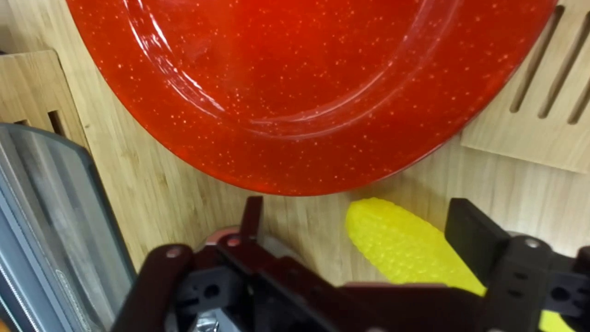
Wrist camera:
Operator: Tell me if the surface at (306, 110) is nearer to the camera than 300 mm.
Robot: Yes
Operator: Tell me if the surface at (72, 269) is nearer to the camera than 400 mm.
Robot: Yes
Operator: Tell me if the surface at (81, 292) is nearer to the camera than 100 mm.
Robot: No
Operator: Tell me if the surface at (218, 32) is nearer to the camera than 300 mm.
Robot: Yes
